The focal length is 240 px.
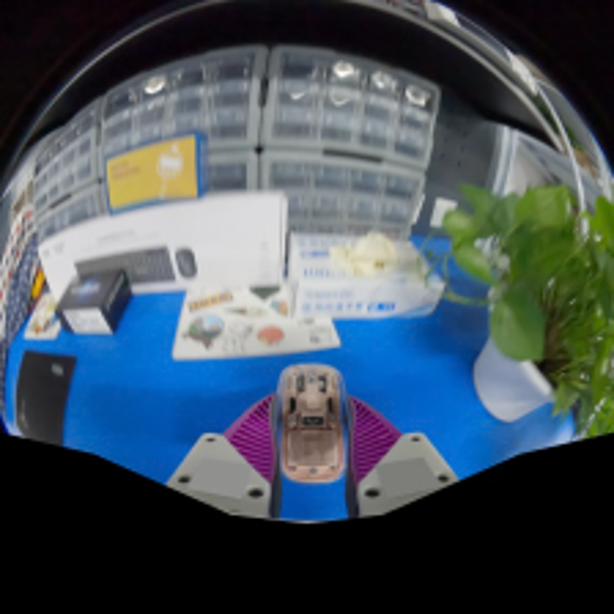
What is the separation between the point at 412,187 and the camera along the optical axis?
362 millimetres

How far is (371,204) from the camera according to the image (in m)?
0.38

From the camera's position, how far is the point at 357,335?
311 millimetres

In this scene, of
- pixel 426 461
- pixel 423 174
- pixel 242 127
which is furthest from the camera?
pixel 423 174

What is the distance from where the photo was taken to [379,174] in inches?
13.39

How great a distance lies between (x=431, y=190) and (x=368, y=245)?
1.323 ft

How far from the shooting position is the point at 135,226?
0.854 feet

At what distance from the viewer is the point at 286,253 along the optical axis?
0.36m

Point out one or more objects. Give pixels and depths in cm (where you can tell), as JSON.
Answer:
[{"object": "white box", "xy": [357, 294], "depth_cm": 30.6}, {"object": "printer", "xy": [91, 302]}, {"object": "white pot", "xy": [511, 385]}, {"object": "beige computer mouse", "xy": [311, 415]}]

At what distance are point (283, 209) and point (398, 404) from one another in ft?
0.91

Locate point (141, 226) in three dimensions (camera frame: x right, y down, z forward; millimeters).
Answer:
(-235, -113, 263)

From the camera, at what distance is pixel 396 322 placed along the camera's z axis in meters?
0.34

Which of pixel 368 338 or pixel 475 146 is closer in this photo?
pixel 368 338

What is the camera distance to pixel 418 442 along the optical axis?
8.9 cm

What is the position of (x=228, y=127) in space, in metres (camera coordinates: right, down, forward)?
(-0.111, -0.253, 0.254)

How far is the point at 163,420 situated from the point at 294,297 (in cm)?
22.2

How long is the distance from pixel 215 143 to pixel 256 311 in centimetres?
25.6

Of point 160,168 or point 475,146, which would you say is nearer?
point 160,168
